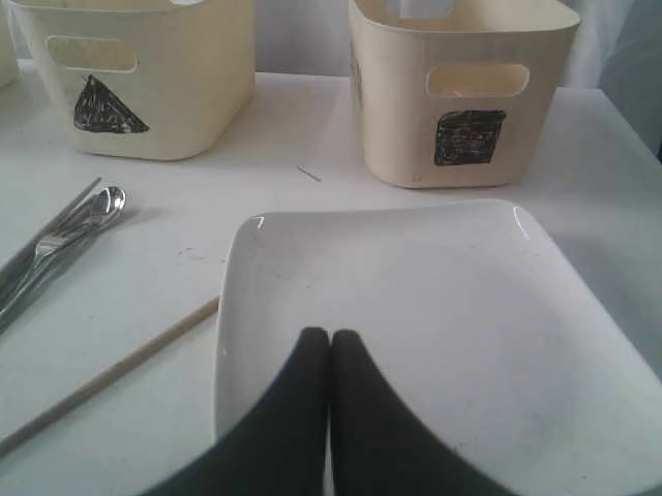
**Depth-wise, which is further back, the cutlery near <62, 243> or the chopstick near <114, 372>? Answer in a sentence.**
Comparing the chopstick near <114, 372> and the cutlery near <62, 243>, the more distant object is the cutlery.

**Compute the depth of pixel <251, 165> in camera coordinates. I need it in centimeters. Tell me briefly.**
The distance from the camera to pixel <251, 165> is 52 centimeters.

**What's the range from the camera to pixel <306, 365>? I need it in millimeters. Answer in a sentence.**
In this image, the depth of pixel <306, 365> is roughly 95 millimeters.

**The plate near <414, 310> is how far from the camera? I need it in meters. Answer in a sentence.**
The plate near <414, 310> has a depth from the camera of 0.35 meters.

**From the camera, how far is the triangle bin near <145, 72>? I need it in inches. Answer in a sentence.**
In this image, the depth of the triangle bin near <145, 72> is roughly 18 inches.

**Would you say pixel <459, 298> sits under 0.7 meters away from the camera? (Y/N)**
Y

